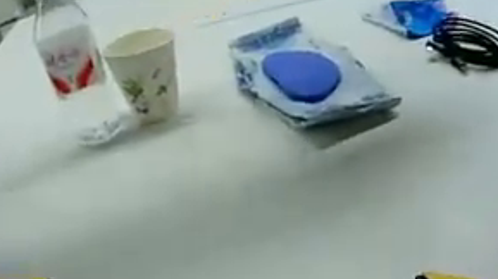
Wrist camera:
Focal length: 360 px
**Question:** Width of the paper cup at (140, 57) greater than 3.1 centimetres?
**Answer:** yes

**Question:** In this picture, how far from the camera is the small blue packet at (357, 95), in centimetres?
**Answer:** 34.6 centimetres

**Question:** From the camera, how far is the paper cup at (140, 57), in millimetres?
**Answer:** 322 millimetres

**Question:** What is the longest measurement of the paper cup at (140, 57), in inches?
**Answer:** 3.8 inches

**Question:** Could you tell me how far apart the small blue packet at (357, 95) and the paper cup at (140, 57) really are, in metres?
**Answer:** 0.211 metres

